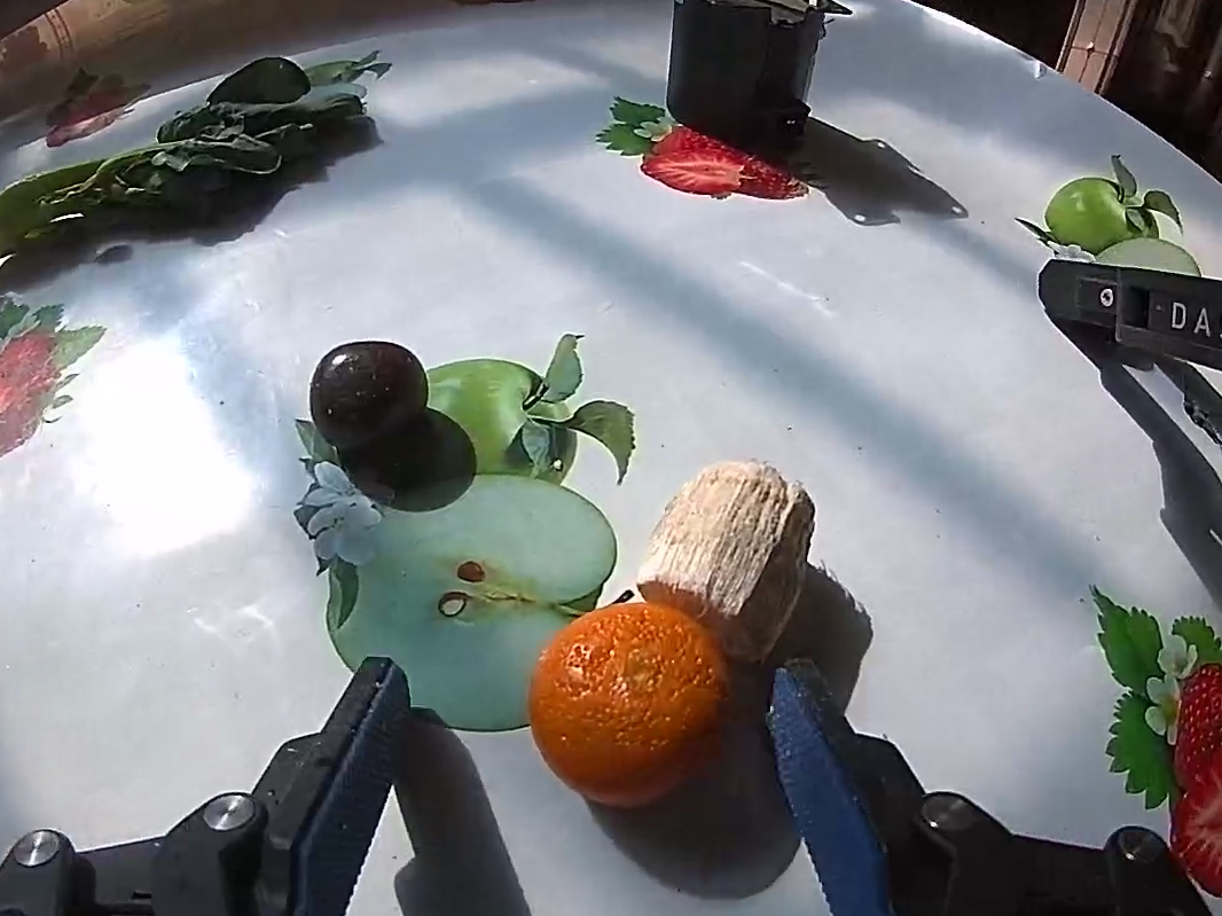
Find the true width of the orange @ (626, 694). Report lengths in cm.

2.8 cm

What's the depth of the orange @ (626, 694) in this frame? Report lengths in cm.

9.8 cm

